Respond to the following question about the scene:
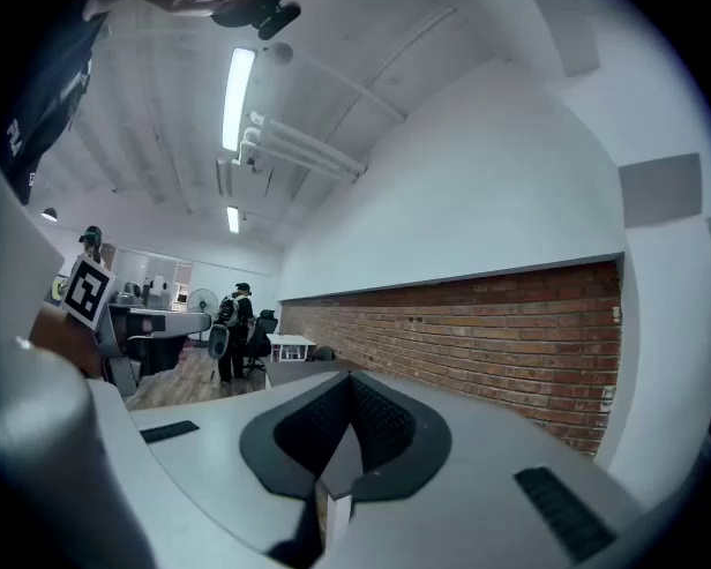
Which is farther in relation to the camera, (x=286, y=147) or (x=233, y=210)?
(x=233, y=210)

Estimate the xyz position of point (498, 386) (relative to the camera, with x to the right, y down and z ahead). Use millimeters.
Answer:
(687, 495, 631)

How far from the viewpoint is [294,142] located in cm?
143.0

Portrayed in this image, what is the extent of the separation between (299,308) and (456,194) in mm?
2949

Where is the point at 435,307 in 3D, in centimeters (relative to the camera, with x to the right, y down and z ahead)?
(49.8, 14.5, 102.1)

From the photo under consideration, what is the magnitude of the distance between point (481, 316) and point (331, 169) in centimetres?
192.1

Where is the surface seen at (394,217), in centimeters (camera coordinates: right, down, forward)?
(29.5, -51.2, 126.2)

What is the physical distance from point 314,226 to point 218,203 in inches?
93.12

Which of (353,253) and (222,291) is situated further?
(222,291)

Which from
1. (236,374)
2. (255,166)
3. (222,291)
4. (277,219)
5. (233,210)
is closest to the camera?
(255,166)

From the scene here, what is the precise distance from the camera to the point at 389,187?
135.9 centimetres

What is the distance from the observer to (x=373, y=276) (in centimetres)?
136.0

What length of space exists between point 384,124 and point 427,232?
137.9 centimetres

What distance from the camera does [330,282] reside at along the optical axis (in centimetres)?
196.4

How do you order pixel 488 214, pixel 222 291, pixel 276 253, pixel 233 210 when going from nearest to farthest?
pixel 488 214 → pixel 233 210 → pixel 222 291 → pixel 276 253

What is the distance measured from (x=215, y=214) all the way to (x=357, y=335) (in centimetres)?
434.6

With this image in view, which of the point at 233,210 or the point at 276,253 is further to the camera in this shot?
the point at 276,253

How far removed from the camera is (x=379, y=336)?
1377 mm

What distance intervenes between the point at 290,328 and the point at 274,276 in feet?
5.520

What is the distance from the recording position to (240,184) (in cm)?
196.7

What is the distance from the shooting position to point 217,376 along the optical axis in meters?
1.992

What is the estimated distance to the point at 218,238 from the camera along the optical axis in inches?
146.33

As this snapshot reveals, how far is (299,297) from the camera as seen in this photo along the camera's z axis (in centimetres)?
283.3
